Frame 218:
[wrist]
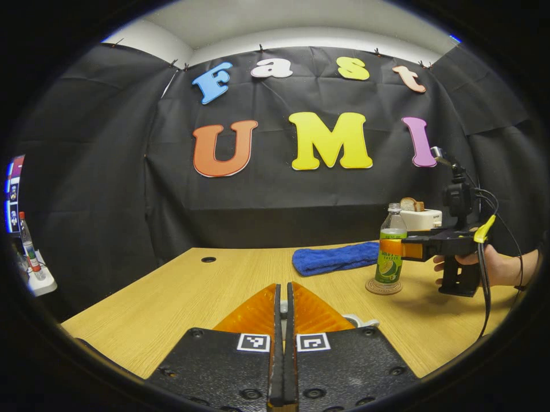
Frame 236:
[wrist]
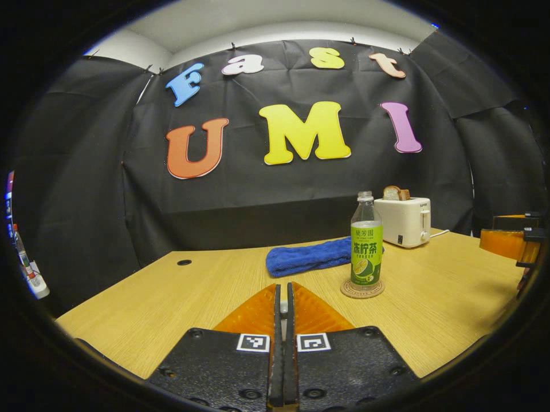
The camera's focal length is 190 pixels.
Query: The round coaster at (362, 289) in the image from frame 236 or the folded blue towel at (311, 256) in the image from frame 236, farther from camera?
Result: The folded blue towel is the more distant one.
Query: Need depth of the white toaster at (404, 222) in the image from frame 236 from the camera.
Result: Close to 42.6cm.
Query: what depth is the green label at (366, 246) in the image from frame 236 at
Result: It's roughly 26.5cm from the lens.
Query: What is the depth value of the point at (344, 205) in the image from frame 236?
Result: Maybe 65.4cm.
